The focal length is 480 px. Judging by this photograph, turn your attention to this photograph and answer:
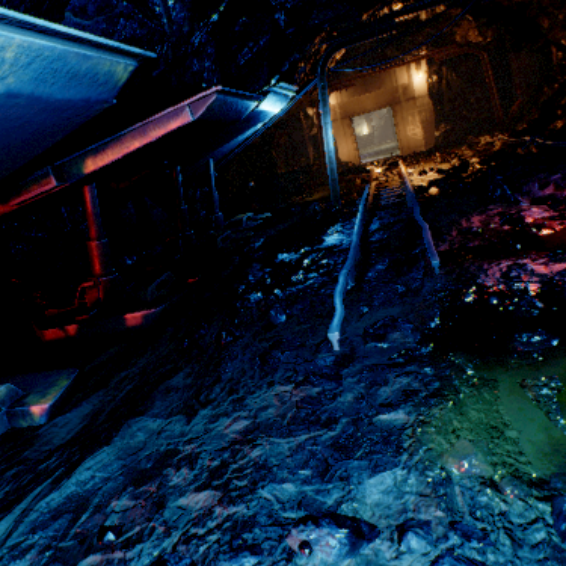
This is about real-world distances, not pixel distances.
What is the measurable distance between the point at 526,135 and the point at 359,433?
1200 centimetres

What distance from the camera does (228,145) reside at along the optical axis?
1001 cm

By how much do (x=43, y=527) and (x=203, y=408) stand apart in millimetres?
1130

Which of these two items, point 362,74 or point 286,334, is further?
point 362,74

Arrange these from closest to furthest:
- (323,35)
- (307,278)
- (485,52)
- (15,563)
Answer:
(15,563) < (307,278) < (323,35) < (485,52)

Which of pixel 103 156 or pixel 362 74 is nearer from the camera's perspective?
pixel 103 156

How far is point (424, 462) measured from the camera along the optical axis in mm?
2274

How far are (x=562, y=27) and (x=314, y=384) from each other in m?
13.3

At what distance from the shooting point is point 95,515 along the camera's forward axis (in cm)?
230

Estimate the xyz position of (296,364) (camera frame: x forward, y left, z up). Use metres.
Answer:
(3.46, -0.07, -0.57)

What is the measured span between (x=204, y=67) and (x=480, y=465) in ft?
13.8

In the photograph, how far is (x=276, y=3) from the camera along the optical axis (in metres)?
6.87

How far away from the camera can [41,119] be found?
2.69m

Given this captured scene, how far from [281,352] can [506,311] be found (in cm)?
163

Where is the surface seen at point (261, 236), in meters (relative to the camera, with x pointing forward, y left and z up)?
(9.67, 0.48, 0.96)

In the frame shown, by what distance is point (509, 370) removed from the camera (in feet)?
9.85

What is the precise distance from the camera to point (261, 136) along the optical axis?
15.4m

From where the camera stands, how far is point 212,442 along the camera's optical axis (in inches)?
107

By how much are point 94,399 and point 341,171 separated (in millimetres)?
18692

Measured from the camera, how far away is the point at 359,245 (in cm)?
670

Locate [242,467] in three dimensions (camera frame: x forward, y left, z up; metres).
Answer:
(2.44, 0.22, -0.92)

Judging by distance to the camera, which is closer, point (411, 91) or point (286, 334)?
point (286, 334)

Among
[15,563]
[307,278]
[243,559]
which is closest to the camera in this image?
[243,559]
